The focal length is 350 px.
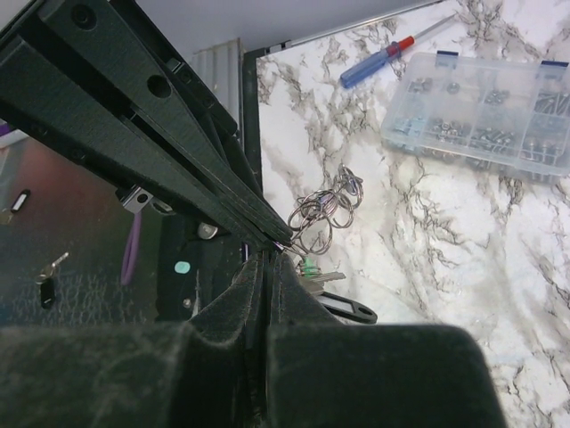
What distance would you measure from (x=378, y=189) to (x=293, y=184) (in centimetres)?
11.3

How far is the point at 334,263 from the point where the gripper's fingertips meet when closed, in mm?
276

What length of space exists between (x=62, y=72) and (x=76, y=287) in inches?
18.62

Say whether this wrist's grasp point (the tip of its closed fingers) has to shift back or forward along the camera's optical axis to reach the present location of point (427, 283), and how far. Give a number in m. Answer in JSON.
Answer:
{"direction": "forward", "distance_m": 0.227}

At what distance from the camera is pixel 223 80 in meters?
0.611

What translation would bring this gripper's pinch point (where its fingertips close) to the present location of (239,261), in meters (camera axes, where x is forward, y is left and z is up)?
(0.303, 0.057, -0.039)

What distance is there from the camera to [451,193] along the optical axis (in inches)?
16.12

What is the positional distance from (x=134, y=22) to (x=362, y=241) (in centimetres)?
32.7

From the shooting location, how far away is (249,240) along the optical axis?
14.5 cm

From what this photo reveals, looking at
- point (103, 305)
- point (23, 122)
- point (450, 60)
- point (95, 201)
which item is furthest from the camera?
point (95, 201)

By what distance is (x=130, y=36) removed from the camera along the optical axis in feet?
0.423

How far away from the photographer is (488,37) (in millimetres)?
488

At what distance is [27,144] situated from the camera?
0.694 m

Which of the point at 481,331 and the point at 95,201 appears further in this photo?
the point at 95,201

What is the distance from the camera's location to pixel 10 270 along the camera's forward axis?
0.562 meters

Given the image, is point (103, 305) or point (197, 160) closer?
point (197, 160)

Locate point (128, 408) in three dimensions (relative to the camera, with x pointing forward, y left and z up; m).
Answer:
(0.028, 0.013, -0.016)

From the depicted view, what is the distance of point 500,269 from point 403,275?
0.320 ft

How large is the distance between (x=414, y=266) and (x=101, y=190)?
0.500 m

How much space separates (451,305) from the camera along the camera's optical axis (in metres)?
0.360

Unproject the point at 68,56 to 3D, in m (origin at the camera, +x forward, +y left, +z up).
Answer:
(0.130, 0.083, 0.060)

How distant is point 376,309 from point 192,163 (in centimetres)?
29.9

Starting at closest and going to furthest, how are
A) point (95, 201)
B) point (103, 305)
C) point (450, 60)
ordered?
point (450, 60) → point (103, 305) → point (95, 201)

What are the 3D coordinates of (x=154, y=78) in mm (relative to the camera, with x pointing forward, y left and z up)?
(137, 53, 55)

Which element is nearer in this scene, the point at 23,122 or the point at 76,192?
the point at 23,122

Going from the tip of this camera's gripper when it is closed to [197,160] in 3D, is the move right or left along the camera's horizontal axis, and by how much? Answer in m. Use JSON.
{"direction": "left", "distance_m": 0.031}

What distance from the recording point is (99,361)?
0.031 m
